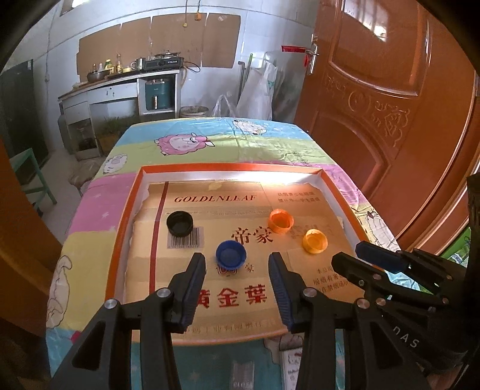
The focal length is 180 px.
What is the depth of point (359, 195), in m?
0.326
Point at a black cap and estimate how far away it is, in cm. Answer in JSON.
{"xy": [179, 221], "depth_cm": 19.7}
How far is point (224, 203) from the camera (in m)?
0.248
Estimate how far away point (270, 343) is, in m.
0.135
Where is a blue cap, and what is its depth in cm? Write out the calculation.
Location: (230, 253)
Edges: (217, 248), (244, 262)
Span in the image = sqrt((244 - 217)**2 + (262 - 248)**2) = 30 px
True span ~ 3.0 cm
Distance = focal length * true span / span in the image = 180 * 3.0 / 30 = 18.0 cm
